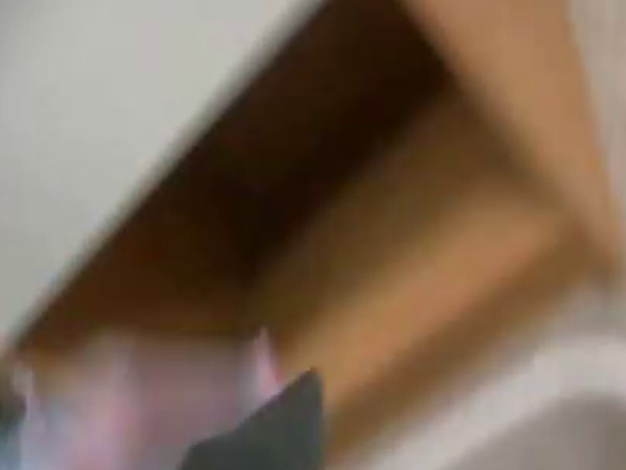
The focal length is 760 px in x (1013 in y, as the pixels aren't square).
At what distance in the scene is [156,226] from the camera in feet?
2.572

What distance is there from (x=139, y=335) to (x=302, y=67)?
0.273m

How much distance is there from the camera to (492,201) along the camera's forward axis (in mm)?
604

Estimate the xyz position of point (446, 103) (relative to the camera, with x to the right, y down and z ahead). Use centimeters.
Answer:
(12.5, -9.1, 70.9)

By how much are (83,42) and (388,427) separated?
1.168ft

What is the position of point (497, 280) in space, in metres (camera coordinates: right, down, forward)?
(0.145, 0.026, 0.586)

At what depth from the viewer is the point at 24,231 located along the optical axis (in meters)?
0.566

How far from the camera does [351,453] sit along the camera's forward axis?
706 millimetres

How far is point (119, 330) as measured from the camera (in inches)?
27.32

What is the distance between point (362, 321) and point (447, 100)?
0.176 meters

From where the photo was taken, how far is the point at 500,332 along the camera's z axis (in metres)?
0.627

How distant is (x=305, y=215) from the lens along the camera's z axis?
813 mm

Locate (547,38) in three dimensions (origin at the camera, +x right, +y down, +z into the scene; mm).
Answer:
(194, -123, 623)

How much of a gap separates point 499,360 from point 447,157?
14.4 cm

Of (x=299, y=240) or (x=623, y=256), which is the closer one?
(x=623, y=256)

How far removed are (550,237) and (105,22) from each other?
31.9 centimetres

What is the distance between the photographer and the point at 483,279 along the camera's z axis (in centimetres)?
58.6

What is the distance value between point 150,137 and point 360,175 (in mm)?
290

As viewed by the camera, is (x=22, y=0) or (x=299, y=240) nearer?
(x=22, y=0)

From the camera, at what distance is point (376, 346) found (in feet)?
2.110
